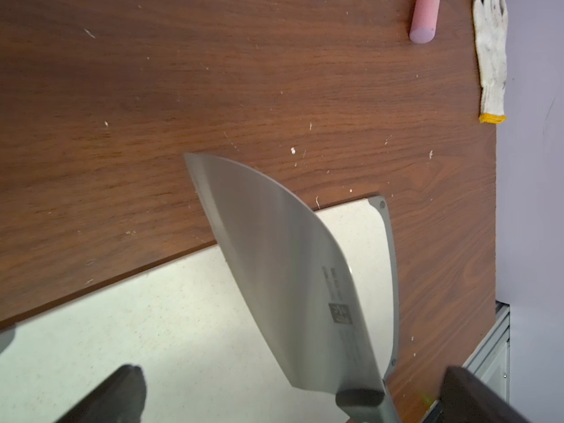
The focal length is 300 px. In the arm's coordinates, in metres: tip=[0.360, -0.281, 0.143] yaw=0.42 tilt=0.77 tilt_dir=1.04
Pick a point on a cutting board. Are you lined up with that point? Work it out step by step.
Cutting board: pixel (170, 321)
Spot straight below the gripper: (171, 274)
Offset right in the picture ≈ -0.001 m
Offset up in the picture ≈ -0.029 m
Picture right, in the arm's axes = (cos(yaw), sin(yaw)) = (cos(0.42), sin(0.42)) = (0.913, 0.408)
Picture up, in the arm's axes = (-sin(yaw), cos(yaw)) = (-0.408, 0.913)
Move = offset right × picture right + offset up × picture up = -0.001 × (0.913, 0.408) + (-0.029) × (-0.408, 0.913) = (0.011, -0.027) m
Goal = tip + move = (0.360, -0.281) + (0.011, -0.027) = (0.371, -0.308) m
Distance to move = √(0.011² + (-0.027)²) = 0.029 m
Lined up (within 0.02 m)? 0.029 ≥ 0.02, so no
